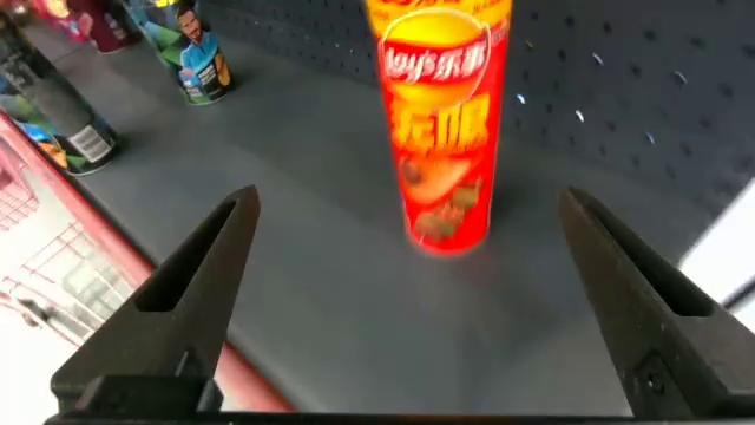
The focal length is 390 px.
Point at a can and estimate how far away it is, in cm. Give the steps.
Pixel: (174, 28)
Edge pixels: (159, 57), (208, 25)
Span in pixels = √((208 - 159)² + (57 - 25)²) = 59 px
Actual span ≈ 6.6 cm
Distance from the camera = focal length · actual span / span in pixels = 390 · 6.6 / 59 = 43.6 cm
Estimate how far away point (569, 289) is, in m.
0.265
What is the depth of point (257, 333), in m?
0.276
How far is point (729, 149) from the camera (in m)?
0.257
